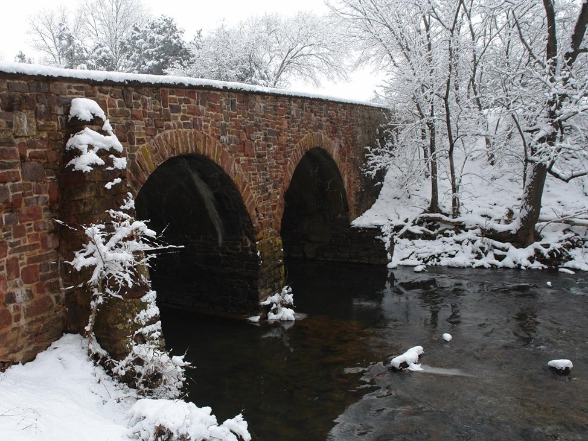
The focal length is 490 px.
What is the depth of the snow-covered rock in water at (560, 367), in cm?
715.6
